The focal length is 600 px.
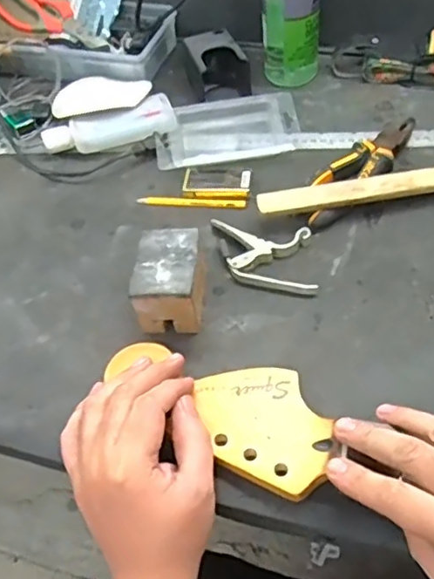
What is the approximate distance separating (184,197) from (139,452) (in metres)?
0.30

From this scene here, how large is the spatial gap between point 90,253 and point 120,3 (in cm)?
39.6

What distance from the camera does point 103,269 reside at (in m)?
0.56

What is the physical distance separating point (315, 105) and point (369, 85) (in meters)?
0.07

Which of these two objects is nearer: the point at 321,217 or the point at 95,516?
the point at 95,516

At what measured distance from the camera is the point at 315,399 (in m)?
0.44

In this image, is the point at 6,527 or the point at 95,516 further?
the point at 6,527

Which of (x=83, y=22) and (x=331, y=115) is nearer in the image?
(x=331, y=115)

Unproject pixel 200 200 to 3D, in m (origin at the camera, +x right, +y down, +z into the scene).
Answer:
(-0.016, -0.090, 0.612)

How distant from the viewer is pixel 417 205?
0.58 m

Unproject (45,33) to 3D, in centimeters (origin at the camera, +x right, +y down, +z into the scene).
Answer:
(-22.2, -33.2, 78.7)

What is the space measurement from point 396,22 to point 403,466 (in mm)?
547

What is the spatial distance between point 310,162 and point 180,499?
0.39 meters

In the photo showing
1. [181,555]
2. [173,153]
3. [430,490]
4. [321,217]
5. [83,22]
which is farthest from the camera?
[83,22]

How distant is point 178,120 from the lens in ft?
2.19

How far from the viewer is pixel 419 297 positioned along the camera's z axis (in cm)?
50.7

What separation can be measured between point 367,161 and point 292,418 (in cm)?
28.8

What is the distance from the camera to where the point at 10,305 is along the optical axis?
1.815ft

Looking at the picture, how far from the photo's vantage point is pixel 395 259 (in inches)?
21.11

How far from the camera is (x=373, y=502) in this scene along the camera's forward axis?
0.36 metres

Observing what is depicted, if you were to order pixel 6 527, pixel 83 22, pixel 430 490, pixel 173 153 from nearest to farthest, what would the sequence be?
pixel 430 490, pixel 173 153, pixel 83 22, pixel 6 527

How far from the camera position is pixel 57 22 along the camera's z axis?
0.79 metres

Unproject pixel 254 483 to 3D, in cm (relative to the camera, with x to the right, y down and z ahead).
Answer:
(2.6, 13.4, 41.6)
